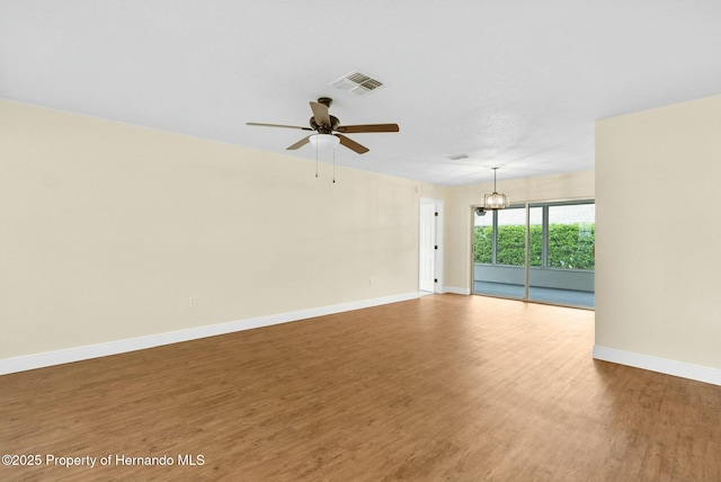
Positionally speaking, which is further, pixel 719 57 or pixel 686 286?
pixel 686 286

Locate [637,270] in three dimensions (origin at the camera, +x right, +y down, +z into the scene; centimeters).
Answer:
(294, 32, 344)

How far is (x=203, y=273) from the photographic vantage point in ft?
14.5

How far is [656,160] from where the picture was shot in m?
3.35

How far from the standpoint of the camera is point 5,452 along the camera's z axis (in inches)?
77.7

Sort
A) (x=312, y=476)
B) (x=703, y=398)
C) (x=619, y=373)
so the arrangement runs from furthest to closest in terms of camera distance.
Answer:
(x=619, y=373)
(x=703, y=398)
(x=312, y=476)

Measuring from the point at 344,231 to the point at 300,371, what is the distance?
124 inches

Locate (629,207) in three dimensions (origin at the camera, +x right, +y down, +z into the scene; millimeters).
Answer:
(2900, -359, 3500)

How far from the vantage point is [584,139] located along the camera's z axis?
4.29 meters

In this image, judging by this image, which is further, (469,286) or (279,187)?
(469,286)

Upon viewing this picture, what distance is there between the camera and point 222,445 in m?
2.05

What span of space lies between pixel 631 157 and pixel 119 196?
5.77 metres

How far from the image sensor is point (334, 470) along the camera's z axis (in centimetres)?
183

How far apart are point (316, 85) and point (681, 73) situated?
119 inches

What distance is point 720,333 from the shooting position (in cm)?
299

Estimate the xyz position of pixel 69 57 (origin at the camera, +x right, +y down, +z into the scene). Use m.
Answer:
(-2.24, -1.41, 2.50)

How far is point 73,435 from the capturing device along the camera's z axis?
2.17 metres

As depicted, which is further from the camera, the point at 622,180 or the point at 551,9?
the point at 622,180

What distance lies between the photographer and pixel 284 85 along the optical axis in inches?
114

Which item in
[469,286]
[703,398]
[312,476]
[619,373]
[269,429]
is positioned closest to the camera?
[312,476]

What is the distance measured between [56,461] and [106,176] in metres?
2.96

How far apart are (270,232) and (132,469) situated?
3530 mm

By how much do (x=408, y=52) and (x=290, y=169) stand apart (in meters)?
3.28
